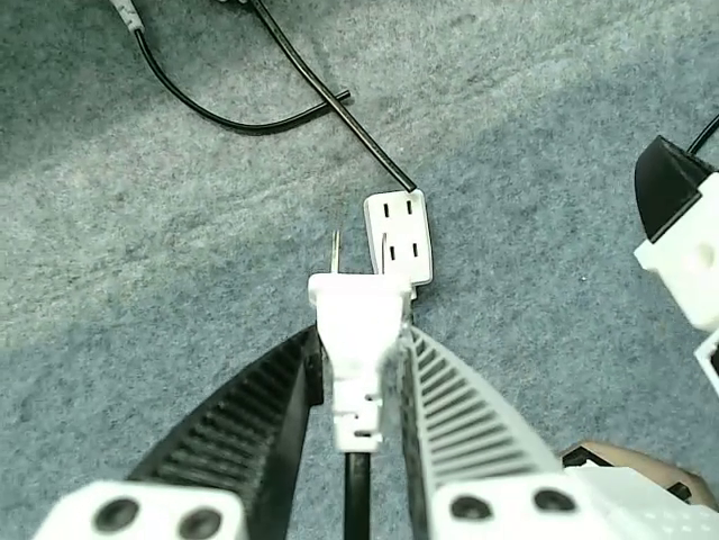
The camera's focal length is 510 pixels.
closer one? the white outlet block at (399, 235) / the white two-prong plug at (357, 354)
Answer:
The white two-prong plug
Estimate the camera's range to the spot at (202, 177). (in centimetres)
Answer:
About 26.9 cm
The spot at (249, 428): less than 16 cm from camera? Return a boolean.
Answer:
True
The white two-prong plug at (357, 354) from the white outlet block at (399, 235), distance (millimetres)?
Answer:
About 147 mm
